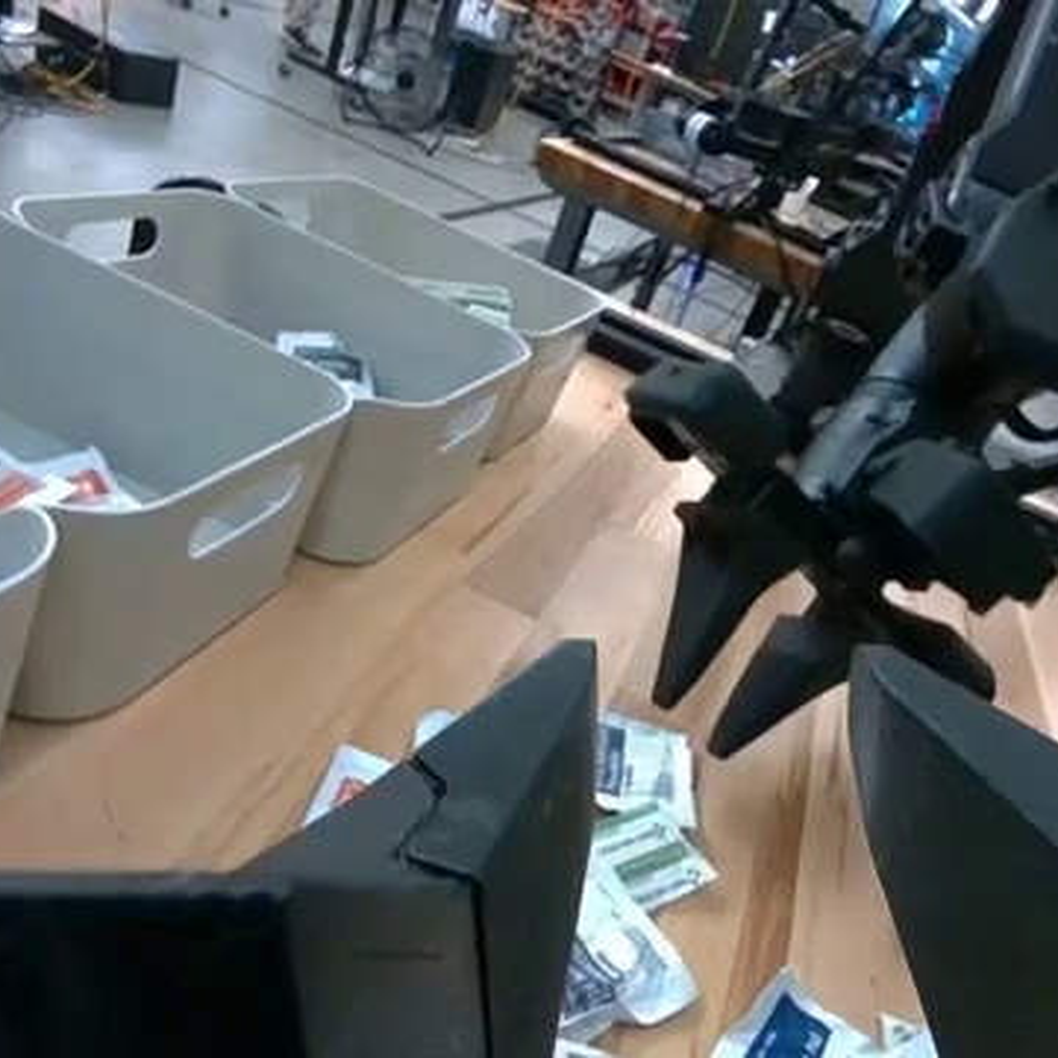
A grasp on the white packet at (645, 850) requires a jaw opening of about 0.036 metres.
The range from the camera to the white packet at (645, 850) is 0.325 metres.
